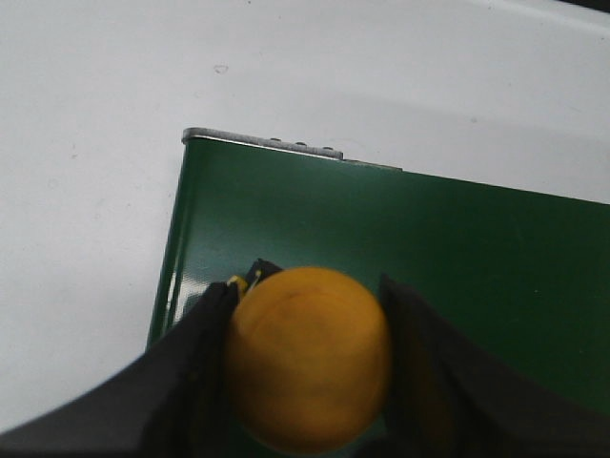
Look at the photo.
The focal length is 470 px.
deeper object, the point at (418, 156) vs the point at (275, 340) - the point at (418, 156)
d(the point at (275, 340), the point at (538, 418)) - 53 mm
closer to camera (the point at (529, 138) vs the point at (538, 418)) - the point at (538, 418)
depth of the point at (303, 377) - 98 mm
